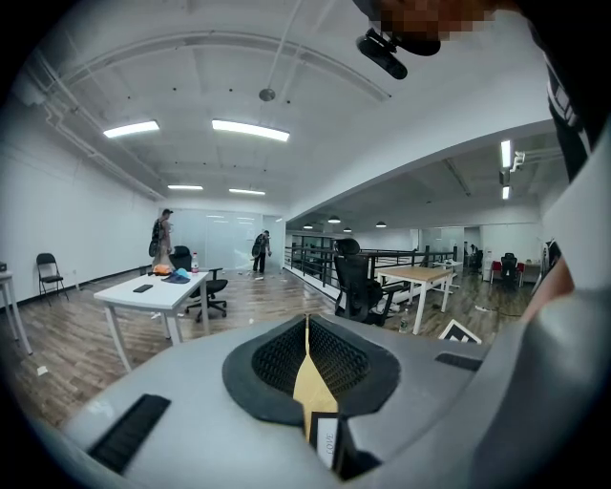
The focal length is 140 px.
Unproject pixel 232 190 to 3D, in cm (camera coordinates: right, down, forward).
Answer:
(-256.3, -189.5, 455.0)

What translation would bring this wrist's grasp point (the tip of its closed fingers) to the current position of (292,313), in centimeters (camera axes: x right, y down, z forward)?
(-22.4, 106.3, 208.5)

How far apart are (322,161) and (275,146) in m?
1.34

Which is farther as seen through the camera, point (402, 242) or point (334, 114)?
point (402, 242)

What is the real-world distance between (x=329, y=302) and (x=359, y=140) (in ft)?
10.24

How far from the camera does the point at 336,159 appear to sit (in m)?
2.88

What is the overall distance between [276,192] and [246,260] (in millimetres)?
3226

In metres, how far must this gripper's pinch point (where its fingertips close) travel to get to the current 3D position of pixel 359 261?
1.14

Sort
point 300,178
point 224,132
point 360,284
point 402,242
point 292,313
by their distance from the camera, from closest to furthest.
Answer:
point 360,284 → point 292,313 → point 224,132 → point 300,178 → point 402,242

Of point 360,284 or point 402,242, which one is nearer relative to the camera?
point 360,284

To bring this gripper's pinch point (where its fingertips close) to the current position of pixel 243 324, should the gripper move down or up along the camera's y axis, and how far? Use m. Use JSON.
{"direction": "down", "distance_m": 1.044}

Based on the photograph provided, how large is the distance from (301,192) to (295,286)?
3.10 meters

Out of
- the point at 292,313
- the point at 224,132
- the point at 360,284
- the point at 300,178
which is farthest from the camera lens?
the point at 300,178

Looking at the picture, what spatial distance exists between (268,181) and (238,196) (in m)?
1.43

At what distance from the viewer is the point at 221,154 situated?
3.57 m

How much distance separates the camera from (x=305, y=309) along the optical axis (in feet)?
7.78

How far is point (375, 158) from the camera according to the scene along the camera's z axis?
1.93 m

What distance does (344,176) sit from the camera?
8.755ft

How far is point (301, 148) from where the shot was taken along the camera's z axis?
138.22 inches

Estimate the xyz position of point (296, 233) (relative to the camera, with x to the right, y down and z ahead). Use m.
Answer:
(-0.429, -0.505, 6.430)

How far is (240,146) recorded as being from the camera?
3.31 meters

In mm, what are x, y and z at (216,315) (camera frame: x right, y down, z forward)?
(-1354, 1072, 1848)

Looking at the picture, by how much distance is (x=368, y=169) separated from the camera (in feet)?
6.87

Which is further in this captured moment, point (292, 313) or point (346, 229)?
point (346, 229)

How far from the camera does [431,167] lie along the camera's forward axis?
3.09 meters

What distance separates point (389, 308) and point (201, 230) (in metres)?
6.24

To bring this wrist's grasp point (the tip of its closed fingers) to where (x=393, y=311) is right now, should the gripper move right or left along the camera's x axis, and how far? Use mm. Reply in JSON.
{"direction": "right", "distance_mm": 874}
